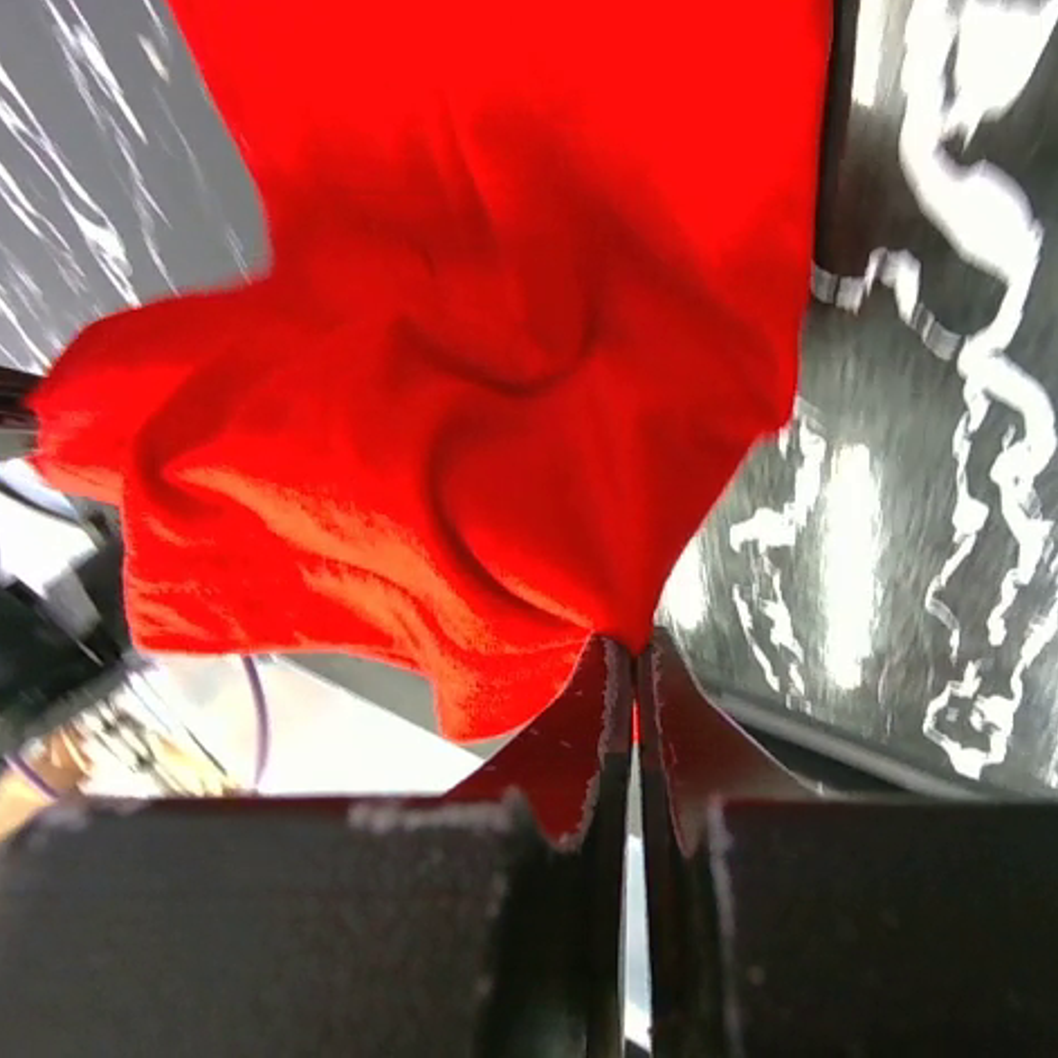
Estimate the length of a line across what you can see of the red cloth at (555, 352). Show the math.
True size ≈ 15.7 cm
Edge pixels: (116, 316), (794, 372)
Size in pixels = √((794 − 116)² + (372 − 316)²) = 680 px
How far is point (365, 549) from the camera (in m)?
0.162
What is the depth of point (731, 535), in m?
0.253
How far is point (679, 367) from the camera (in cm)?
19.4
